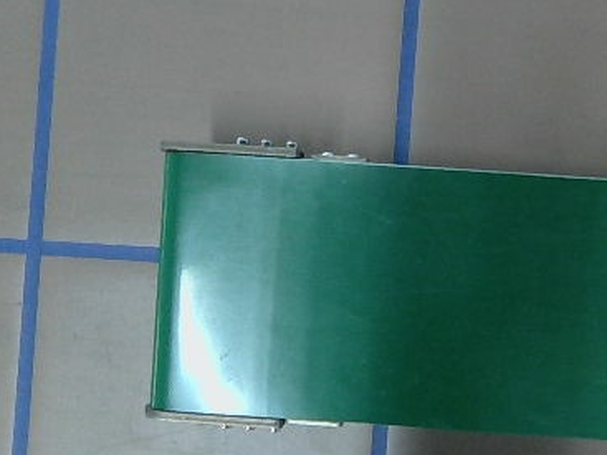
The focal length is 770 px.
Does point 454,253 or point 14,70 sit farther from the camera?

point 14,70

How far back from the lens is point 242,434?

Its depth is about 51.6 centimetres.

Can you tell how far point 377,396 is from the camera?

I'd estimate 43.4 centimetres.

Give me the depth of point 574,20.

The depth is 49.1 centimetres.

